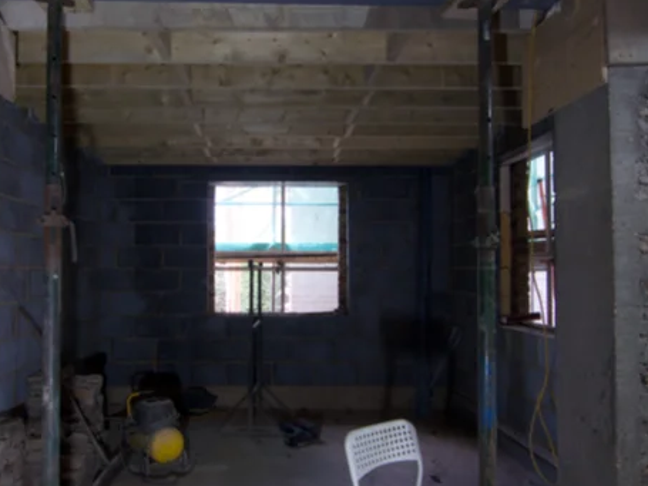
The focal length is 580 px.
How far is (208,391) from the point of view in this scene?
17.4 ft

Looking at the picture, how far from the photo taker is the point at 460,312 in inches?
208

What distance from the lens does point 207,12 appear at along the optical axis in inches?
97.4

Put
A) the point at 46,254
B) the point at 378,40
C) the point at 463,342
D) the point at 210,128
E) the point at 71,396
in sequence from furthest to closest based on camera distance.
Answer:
the point at 463,342 > the point at 210,128 > the point at 71,396 > the point at 378,40 > the point at 46,254

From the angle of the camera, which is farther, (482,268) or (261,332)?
(261,332)

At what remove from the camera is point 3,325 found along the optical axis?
3.44m

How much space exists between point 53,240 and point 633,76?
2085 millimetres

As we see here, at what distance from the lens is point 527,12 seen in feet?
8.53

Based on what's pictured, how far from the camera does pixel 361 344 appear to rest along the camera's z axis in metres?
5.66

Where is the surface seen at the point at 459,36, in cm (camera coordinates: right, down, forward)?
(63, -98, 285)

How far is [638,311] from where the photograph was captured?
2.06m

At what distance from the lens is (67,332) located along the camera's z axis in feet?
15.7

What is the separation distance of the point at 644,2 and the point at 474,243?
1.00 meters

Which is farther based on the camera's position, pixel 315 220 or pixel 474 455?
pixel 315 220

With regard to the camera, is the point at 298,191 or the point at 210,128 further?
the point at 298,191

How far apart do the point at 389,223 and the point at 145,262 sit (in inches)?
94.2

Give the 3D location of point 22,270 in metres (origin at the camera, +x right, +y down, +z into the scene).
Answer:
(-2.05, 0.18, 3.74)

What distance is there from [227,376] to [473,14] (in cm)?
407

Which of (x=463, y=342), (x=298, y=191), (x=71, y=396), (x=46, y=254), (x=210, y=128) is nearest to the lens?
(x=46, y=254)

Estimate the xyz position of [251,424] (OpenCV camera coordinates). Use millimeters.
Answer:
(-636, 1565, 4905)

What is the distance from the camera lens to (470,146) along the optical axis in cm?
483

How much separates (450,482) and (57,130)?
321cm

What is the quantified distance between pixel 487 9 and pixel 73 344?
4.31m
